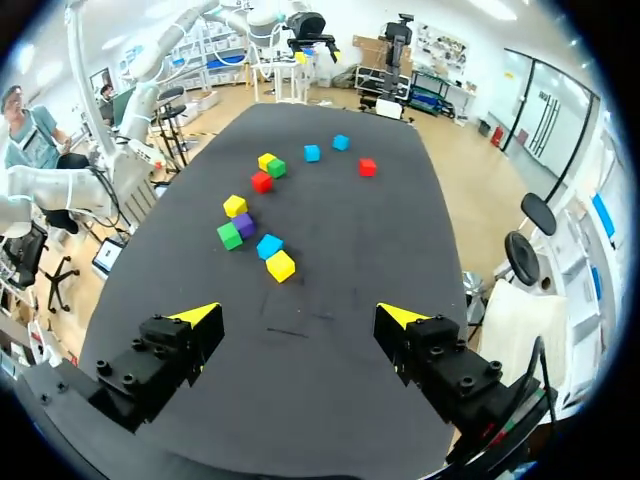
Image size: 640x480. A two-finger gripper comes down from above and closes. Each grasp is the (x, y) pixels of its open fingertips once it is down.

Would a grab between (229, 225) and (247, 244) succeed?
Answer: Yes

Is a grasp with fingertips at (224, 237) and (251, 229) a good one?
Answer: No

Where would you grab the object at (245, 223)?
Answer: [[218, 246], [256, 222]]

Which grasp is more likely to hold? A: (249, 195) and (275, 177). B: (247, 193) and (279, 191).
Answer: A

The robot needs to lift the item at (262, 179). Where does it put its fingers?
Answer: [[247, 187], [278, 183]]

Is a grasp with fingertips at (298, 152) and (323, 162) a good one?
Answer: Yes

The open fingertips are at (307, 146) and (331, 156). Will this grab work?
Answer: No

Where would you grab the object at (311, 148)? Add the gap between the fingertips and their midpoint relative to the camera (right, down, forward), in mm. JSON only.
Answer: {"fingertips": [[295, 158], [327, 155]], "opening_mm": 80, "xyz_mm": [14, -188, 499]}

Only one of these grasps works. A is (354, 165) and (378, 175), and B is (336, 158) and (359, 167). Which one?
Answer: A

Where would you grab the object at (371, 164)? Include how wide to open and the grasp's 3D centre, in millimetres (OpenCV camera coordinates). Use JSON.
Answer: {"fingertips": [[353, 167], [377, 174]], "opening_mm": 60, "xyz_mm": [142, -147, 473]}

